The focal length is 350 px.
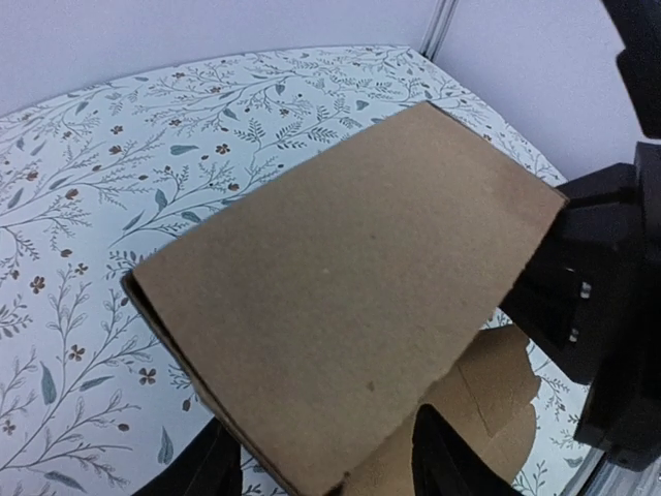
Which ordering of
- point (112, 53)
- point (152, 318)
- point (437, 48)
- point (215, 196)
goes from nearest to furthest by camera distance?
point (152, 318)
point (215, 196)
point (112, 53)
point (437, 48)

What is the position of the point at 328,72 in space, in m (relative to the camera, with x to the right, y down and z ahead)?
(0.002, -0.272, 0.520)

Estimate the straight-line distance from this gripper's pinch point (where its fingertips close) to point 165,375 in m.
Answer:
0.179

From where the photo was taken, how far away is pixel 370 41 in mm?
631

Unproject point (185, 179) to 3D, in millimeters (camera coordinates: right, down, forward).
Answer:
(-143, -64, 332)

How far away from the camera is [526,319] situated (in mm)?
109

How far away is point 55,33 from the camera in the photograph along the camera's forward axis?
0.318 metres

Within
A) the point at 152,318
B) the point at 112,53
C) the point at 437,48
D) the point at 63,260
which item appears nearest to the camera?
the point at 152,318

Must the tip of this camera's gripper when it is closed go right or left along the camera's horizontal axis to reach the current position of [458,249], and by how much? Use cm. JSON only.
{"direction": "right", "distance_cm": 3.0}

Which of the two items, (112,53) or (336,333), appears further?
(112,53)

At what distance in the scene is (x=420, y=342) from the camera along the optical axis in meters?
0.064

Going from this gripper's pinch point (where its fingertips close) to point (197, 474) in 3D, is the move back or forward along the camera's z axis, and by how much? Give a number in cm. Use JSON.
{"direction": "back", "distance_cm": 3.4}

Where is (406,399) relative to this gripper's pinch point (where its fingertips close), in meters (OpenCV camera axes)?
(0.014, -0.024, -0.034)

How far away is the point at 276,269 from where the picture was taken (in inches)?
2.76

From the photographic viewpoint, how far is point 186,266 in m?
0.068

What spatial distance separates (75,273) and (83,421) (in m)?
0.126

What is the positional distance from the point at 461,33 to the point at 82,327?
809 mm

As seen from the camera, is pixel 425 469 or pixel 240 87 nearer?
pixel 425 469

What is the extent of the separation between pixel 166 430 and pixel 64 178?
346mm

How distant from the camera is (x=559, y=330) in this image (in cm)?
10.1

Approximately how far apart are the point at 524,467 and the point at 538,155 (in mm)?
490

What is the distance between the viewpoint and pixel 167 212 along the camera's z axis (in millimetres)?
305

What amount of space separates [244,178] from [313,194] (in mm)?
283

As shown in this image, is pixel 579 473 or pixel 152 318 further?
pixel 579 473

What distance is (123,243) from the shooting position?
0.903 feet

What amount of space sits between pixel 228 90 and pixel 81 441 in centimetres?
43.7

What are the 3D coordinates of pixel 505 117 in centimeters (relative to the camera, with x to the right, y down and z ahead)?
(35.6, -25.2, 61.4)
